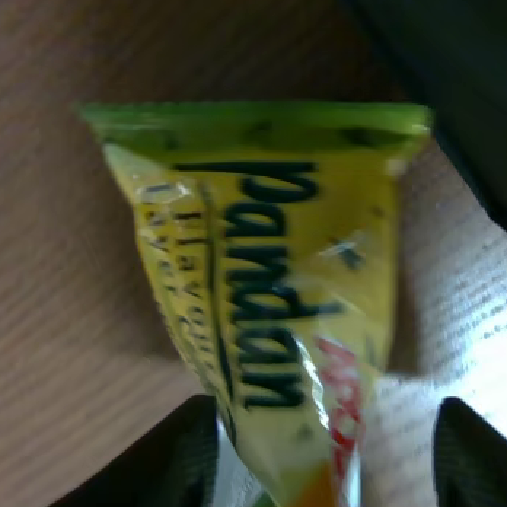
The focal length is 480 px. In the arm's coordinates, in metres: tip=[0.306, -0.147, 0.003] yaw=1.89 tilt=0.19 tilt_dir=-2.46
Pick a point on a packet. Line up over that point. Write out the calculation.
Packet: pixel (255, 179)
Going straight down, the gripper lands at: (318, 420)
Offset right in the image ≈ -0.009 m
Offset up in the image ≈ 0.049 m
Image right, in the arm's axes = (cos(yaw), sin(yaw)) = (cos(1.89), sin(1.89)) = (-0.314, 0.949)
Image up, in the arm's axes = (-sin(yaw), cos(yaw)) = (-0.949, -0.314)
Move = offset right × image right + offset up × image up = -0.009 × (-0.314, 0.949) + 0.049 × (-0.949, -0.314) = (-0.044, -0.024) m
Target = tip + move = (0.306, -0.147) + (-0.044, -0.024) = (0.262, -0.171) m
Distance to move = √((-0.044)² + (-0.024)²) = 0.050 m
Lined up before moving (within 0.02 m)? 0.050 ≥ 0.02, so no
